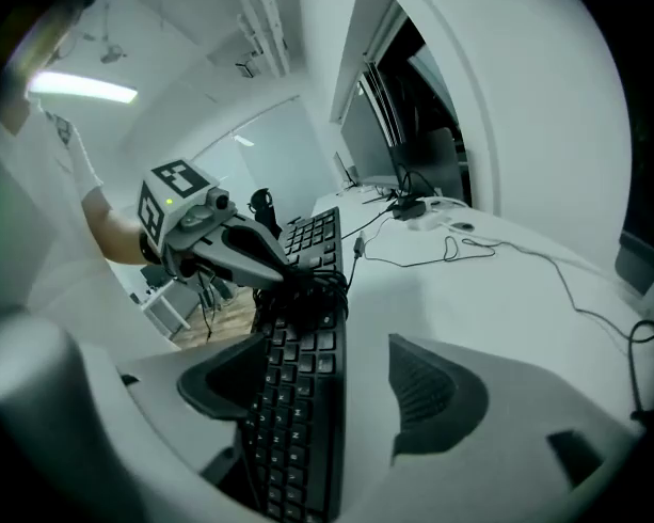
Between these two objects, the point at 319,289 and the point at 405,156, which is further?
the point at 405,156

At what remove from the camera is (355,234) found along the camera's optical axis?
569mm

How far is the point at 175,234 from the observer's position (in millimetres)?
125

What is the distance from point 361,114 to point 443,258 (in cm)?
54.9

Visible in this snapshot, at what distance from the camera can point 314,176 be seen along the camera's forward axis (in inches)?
92.17

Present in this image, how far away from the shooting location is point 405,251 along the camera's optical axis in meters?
0.362

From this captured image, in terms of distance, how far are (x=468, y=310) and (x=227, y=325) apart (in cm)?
257.0

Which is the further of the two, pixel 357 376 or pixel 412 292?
pixel 412 292

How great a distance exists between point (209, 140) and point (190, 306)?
3213 millimetres

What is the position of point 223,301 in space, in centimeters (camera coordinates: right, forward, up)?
(-185.0, 254.2, -72.9)

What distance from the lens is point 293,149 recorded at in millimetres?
2143

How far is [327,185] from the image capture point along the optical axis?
2410 mm

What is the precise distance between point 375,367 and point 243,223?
25.1 cm

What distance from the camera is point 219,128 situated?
186.3cm

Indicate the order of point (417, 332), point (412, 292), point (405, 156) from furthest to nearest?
point (405, 156) → point (412, 292) → point (417, 332)

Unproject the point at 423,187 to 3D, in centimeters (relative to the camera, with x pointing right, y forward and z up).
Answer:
(38.3, 54.9, 29.2)

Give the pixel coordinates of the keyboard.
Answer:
[301, 459]

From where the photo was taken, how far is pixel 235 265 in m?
0.147
